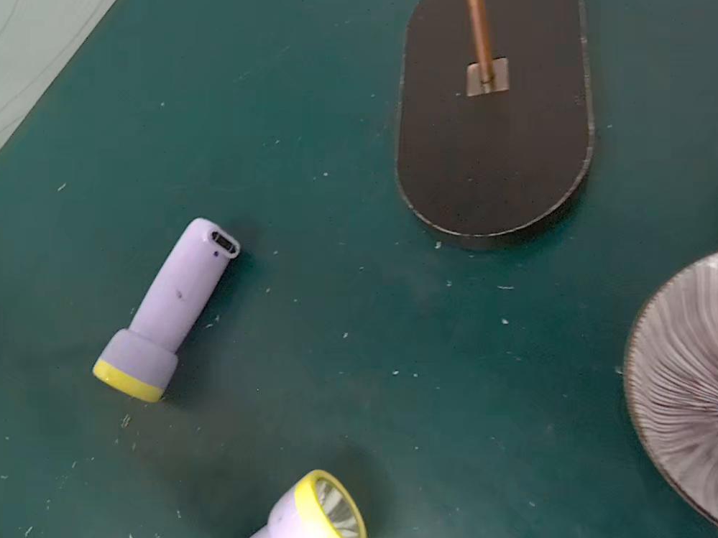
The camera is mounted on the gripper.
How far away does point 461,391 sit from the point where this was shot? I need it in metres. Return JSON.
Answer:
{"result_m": 0.273}
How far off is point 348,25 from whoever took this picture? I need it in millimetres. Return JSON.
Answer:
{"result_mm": 428}
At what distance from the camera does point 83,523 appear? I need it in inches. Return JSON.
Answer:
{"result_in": 12.7}
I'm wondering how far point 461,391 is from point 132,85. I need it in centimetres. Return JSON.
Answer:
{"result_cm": 43.8}
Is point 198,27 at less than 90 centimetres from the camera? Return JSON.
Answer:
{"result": true}
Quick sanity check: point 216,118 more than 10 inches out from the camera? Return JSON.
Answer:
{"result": true}
